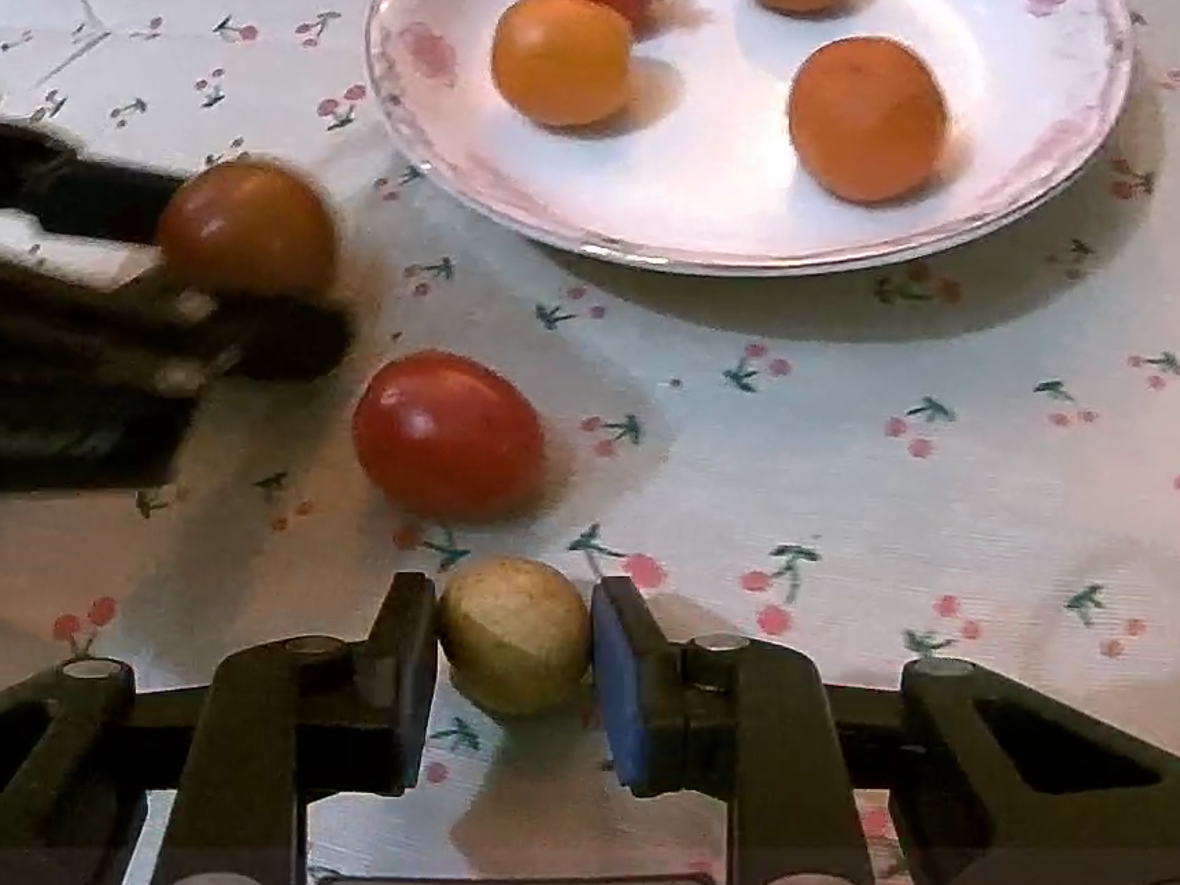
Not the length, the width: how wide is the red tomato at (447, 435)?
3.5 cm
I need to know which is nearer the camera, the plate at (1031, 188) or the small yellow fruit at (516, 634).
The small yellow fruit
